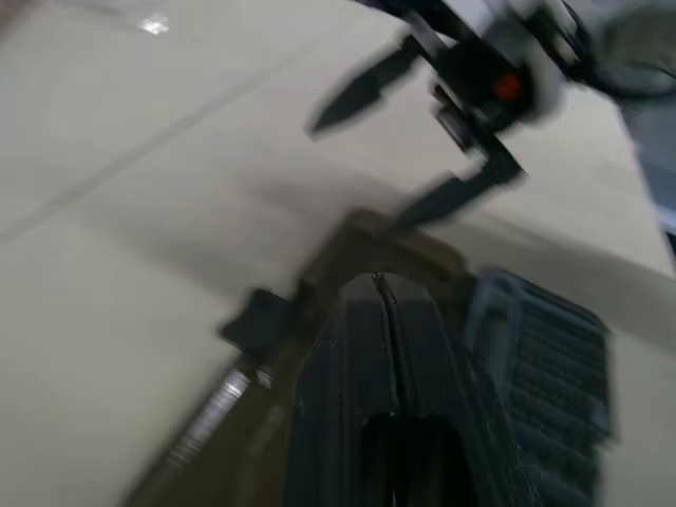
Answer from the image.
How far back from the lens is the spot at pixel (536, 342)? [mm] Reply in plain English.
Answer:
Looking through the camera, the spot at pixel (536, 342) is about 215 millimetres away.
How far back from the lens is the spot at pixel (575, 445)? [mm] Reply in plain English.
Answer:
Looking through the camera, the spot at pixel (575, 445) is about 179 millimetres away.
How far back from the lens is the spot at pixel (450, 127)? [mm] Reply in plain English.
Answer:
Looking through the camera, the spot at pixel (450, 127) is about 226 millimetres away.
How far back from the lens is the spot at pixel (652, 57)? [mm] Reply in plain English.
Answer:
Looking through the camera, the spot at pixel (652, 57) is about 199 millimetres away.
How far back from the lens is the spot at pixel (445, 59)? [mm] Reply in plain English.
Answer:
Looking through the camera, the spot at pixel (445, 59) is about 209 millimetres away.
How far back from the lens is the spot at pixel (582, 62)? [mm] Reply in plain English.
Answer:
Looking through the camera, the spot at pixel (582, 62) is about 199 millimetres away.
